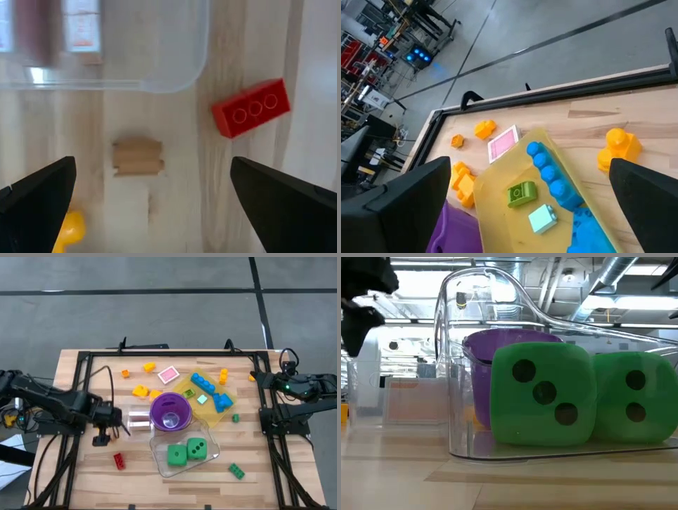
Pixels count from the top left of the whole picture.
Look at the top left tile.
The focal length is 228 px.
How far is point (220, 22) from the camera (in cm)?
21.1
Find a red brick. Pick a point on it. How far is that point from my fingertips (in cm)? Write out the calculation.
Where the fingertips would meet: at (156, 168), depth ≈ 11.0 cm
Red brick: at (252, 107), depth ≈ 20.7 cm
Forward = object depth - fingertip depth = 20.7 - 11.0 = 9.7 cm
Right of the fingertips ≈ 9.7 cm
Down from the fingertips ≈ -3.8 cm
Distance = sqrt(forward^2 + right^2 + down^2) = sqrt(9.7^2 + 9.7^2 + (-3.8)^2) = 14.2 cm
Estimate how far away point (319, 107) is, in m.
0.239
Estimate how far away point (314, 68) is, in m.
0.231
